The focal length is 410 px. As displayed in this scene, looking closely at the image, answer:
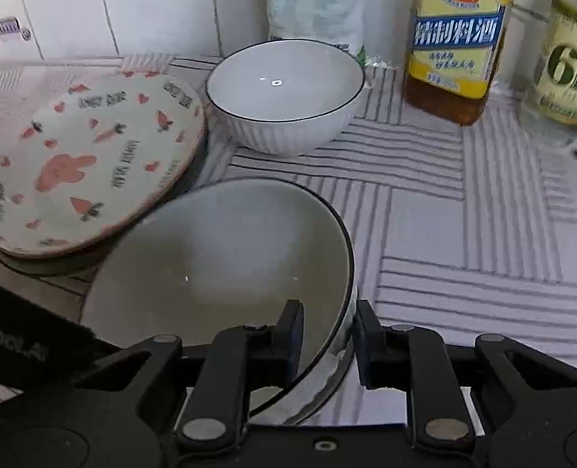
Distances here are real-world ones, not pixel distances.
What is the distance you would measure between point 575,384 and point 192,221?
153mm

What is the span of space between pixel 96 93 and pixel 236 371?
352mm

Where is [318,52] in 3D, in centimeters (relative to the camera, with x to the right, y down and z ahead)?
(2.3, -15.3, 32.4)

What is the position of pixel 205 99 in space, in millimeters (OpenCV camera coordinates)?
(-83, -130, 382)

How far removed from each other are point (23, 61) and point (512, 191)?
664 millimetres

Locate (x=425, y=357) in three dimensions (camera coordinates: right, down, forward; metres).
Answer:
(0.028, 0.026, 0.080)

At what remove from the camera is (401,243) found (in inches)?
10.70

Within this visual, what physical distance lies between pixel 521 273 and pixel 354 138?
173 mm

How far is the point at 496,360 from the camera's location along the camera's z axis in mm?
76

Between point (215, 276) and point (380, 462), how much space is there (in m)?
0.13

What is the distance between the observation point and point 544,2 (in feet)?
0.95

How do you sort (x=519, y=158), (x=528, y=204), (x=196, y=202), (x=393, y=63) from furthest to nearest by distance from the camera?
(x=393, y=63) → (x=519, y=158) → (x=528, y=204) → (x=196, y=202)

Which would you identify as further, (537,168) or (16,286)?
(537,168)

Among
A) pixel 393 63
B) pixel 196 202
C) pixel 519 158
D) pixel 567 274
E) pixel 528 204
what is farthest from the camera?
pixel 393 63

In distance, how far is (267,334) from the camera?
0.311 ft

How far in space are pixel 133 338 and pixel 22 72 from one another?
52.6cm

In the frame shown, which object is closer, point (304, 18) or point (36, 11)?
point (304, 18)

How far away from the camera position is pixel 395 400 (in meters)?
0.21

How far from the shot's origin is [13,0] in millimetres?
417

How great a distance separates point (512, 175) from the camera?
303 mm

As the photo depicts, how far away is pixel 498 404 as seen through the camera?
0.220 feet

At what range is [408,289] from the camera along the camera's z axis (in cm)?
25.1

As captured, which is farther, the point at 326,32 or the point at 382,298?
the point at 326,32
